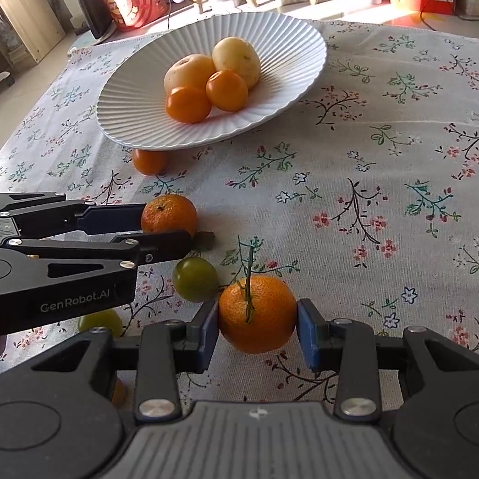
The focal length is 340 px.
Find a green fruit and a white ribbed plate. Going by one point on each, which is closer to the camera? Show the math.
Green fruit: at (195, 276), depth ≈ 19.2 cm
White ribbed plate: at (291, 51), depth ≈ 28.1 cm
Comparison: 19.2 < 28.1
Closer to the camera: green fruit
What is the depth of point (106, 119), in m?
0.262
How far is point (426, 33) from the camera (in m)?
0.304
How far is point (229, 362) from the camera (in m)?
0.178
